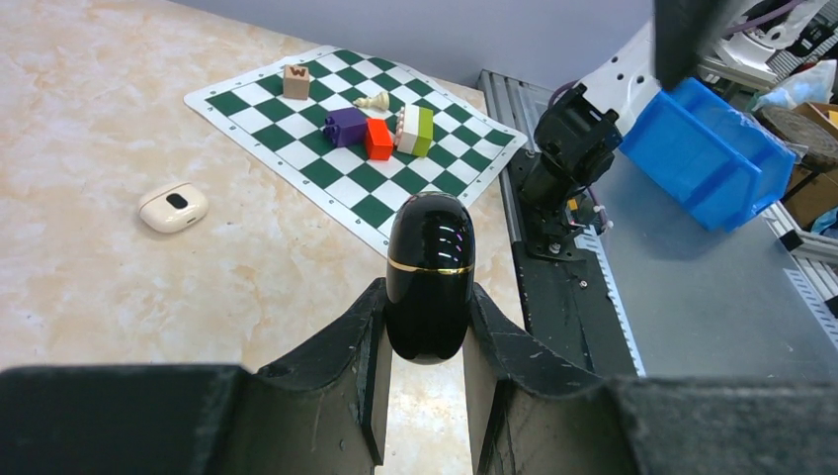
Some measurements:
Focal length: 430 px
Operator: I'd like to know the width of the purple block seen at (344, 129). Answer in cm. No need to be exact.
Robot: 5 cm, roughly.
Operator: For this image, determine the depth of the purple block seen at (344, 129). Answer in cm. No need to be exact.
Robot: It's about 50 cm away.
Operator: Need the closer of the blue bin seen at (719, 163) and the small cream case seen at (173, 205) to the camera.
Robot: It looks like the small cream case is nearer.
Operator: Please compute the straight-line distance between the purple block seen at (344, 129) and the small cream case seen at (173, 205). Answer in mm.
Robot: Roughly 203 mm in a straight line.
